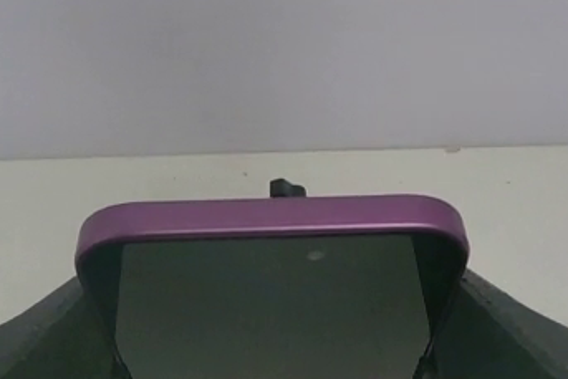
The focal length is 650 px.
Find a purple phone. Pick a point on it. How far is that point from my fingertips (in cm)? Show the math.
Where the fingertips would meet: pixel (274, 275), depth ≈ 14.9 cm
Purple phone: pixel (272, 359), depth ≈ 14.1 cm
Ahead = object depth − fingertip depth = 14.1 − 14.9 = -0.8 cm
Right of the fingertips ≈ 0.0 cm
Down from the fingertips ≈ 1.8 cm
Straight-line distance = √(ahead² + right² + down²) = √((-0.8)² + 0.0² + 1.8²) = 2.0 cm
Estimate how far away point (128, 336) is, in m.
0.13
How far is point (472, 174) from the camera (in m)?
0.41
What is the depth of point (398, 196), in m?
0.11
